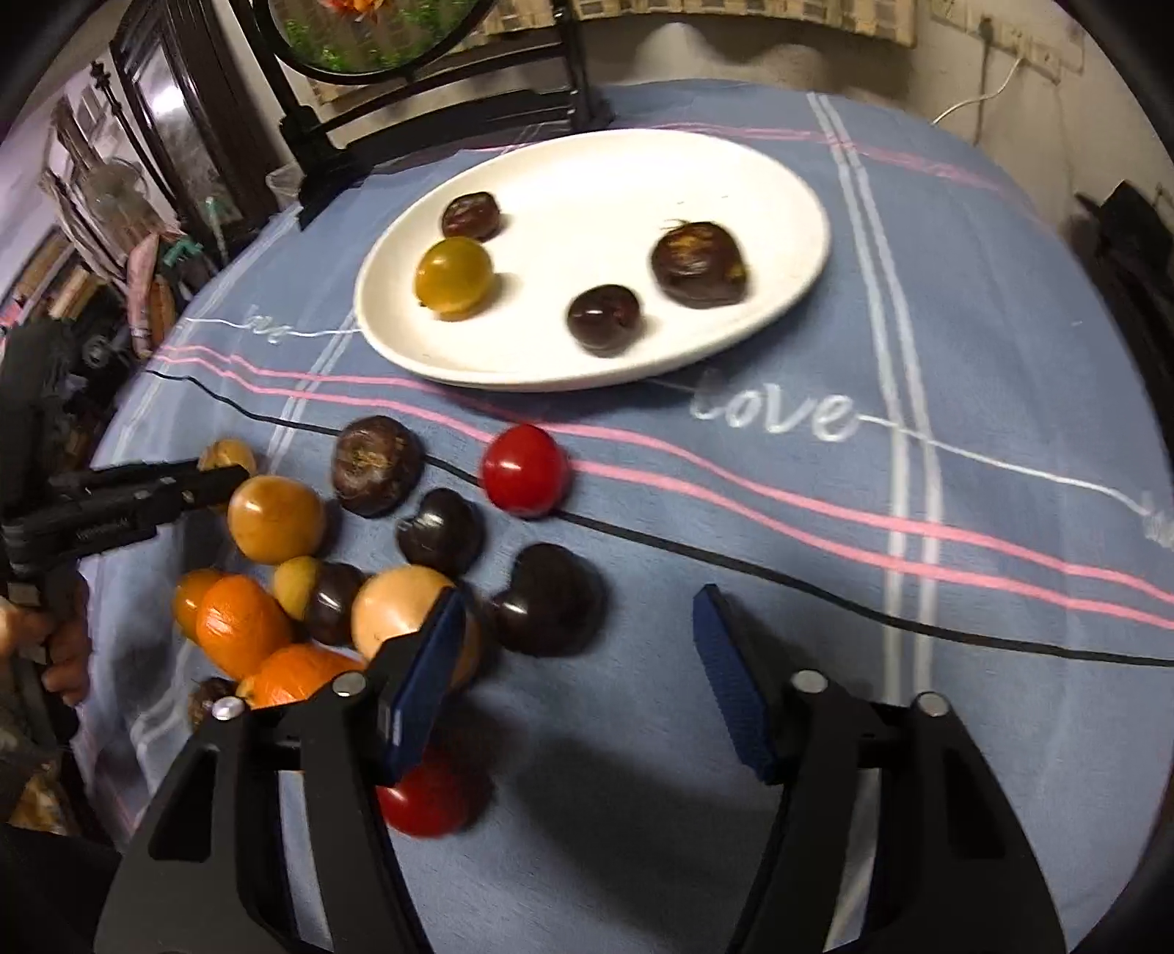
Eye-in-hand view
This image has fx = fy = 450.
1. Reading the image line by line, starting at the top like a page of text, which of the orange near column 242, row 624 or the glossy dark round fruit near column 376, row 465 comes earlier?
the glossy dark round fruit
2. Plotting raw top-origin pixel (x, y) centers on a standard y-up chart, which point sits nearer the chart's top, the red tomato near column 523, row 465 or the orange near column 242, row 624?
the orange
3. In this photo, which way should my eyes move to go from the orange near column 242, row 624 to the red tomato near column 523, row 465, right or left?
right
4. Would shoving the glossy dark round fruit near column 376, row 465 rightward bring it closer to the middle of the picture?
yes
